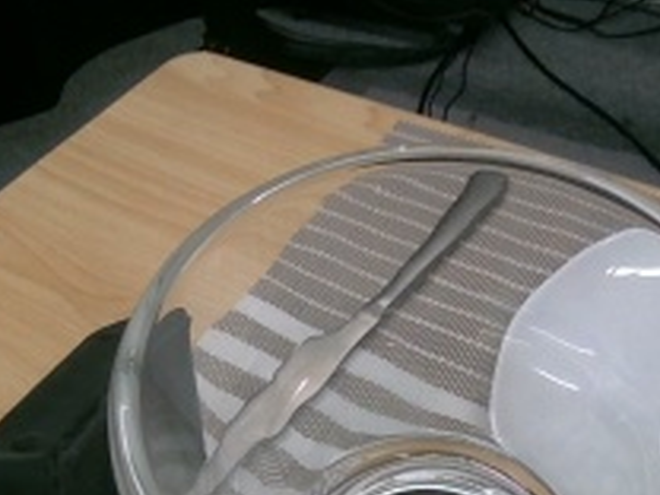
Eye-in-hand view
Query: I'd like the distance from the camera to the point at column 591, row 141. Report lengths in inches.
Result: 53.4
Query: distance camera the point at column 417, row 122
Report lengths in inches.
Result: 15.6
Query: I want to know how far the point at column 77, row 150 is from the camera. Report lengths in inches.
Result: 16.2
Query: Estimate how far from the lens the point at column 188, row 207 is. Report lengths in inches.
Result: 14.5
Query: How far back from the lens is the point at column 55, row 398 in inches?
Result: 2.9
